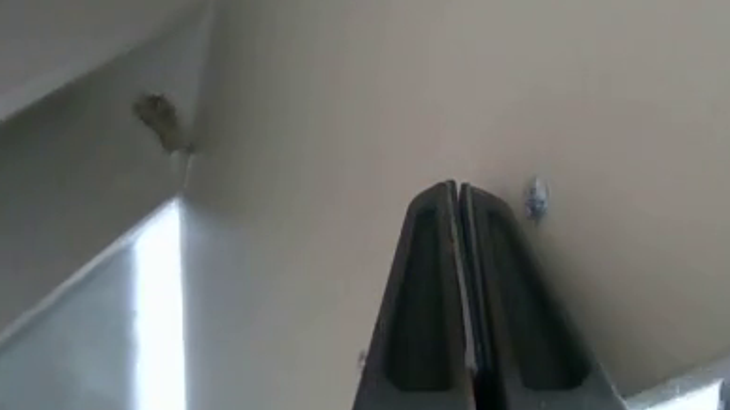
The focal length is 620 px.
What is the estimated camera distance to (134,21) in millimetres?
450

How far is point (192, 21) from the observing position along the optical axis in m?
0.512

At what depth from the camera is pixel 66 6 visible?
427 millimetres

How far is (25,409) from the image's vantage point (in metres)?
0.633

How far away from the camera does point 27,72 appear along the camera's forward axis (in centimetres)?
39.1

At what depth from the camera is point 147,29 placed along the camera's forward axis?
455mm

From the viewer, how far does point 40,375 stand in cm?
65.0

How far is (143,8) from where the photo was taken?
45.8 centimetres
